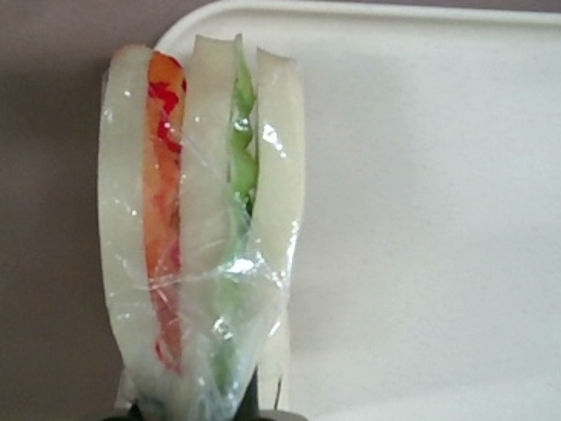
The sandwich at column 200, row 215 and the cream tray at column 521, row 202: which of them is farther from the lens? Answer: The cream tray
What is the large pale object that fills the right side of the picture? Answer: It is a cream tray with a raised rim and a rounded corner.
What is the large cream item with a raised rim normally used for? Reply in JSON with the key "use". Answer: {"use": "holding or carrying food and other items"}
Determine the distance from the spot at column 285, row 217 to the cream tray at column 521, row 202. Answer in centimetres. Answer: Approximately 12.7 cm
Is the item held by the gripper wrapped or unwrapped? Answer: It is wrapped in clear plastic.
